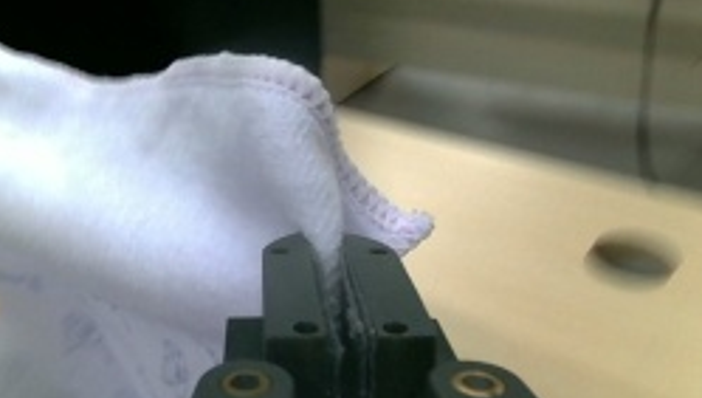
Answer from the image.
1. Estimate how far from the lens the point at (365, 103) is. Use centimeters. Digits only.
214.0
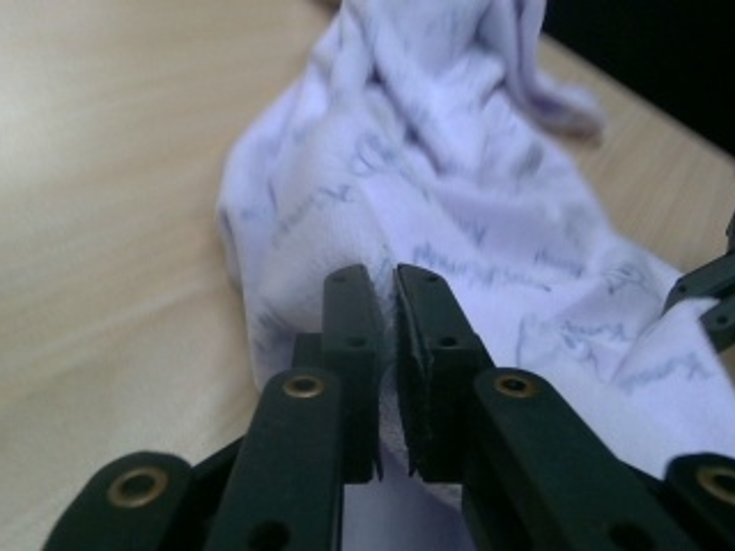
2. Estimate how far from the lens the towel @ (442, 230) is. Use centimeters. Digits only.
19.7
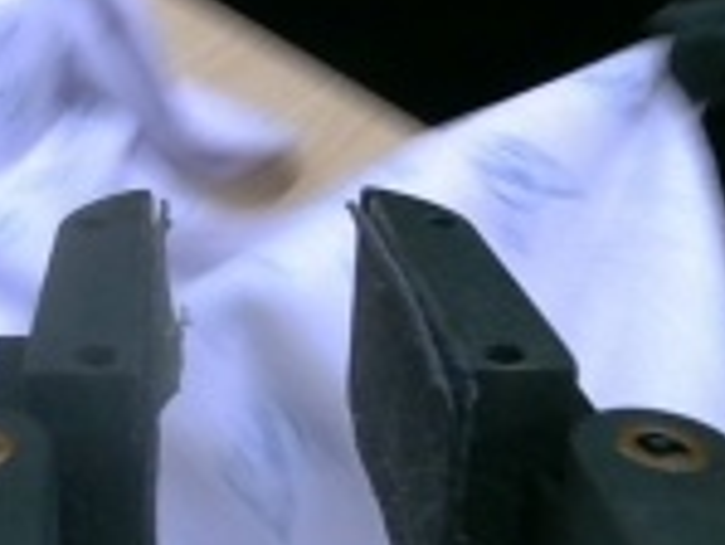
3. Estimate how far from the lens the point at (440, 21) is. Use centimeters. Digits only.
115.3
